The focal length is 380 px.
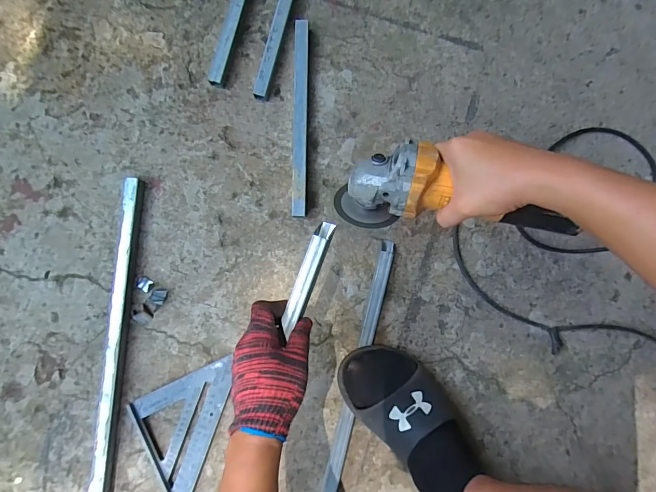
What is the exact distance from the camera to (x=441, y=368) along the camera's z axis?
1.873ft

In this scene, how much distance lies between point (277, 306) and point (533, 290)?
399 millimetres

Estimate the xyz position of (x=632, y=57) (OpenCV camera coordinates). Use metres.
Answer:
(0.473, -0.292, 0.591)

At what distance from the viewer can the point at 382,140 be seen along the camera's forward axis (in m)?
0.58

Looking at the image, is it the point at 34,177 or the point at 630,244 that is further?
the point at 34,177

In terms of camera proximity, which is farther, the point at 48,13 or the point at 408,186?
the point at 48,13

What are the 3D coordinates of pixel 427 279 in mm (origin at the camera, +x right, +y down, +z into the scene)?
(152, 52, 579)

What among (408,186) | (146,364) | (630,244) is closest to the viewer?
(630,244)

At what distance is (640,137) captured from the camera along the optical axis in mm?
586

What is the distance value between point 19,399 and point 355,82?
68.1cm

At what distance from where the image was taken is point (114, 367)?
53.9cm

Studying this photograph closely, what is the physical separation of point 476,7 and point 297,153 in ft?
1.20

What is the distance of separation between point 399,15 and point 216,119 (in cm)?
32.8

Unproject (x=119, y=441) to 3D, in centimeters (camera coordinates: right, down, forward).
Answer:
(-30.1, 28.3, 54.8)

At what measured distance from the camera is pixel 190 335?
1.854ft

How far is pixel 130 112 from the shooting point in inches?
22.72

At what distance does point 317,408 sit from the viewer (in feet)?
1.85

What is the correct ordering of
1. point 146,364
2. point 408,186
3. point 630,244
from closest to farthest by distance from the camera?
point 630,244, point 408,186, point 146,364

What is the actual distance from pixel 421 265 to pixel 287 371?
28.0 centimetres

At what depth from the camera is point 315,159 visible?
581 mm

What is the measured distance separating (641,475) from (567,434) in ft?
0.41

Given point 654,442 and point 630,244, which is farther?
point 654,442

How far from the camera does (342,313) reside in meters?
0.57
